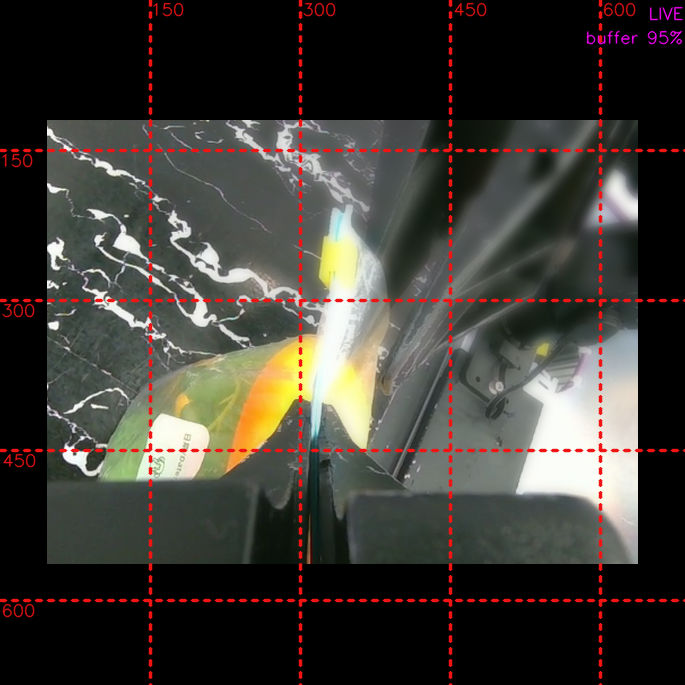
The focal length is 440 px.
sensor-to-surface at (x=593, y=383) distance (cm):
52
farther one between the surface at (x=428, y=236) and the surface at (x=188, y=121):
surface at (x=188, y=121)
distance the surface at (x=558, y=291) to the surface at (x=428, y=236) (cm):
24
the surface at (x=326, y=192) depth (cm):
41
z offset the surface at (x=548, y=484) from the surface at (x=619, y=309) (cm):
11
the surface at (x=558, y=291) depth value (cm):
38
